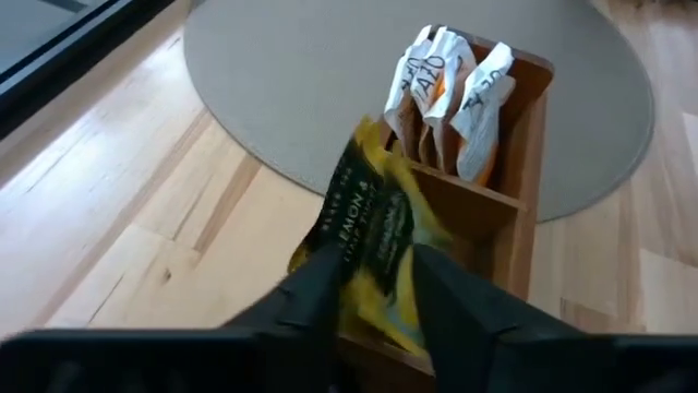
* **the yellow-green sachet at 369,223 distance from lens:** 4.7 inches
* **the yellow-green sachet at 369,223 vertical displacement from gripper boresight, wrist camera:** 0.3 inches up
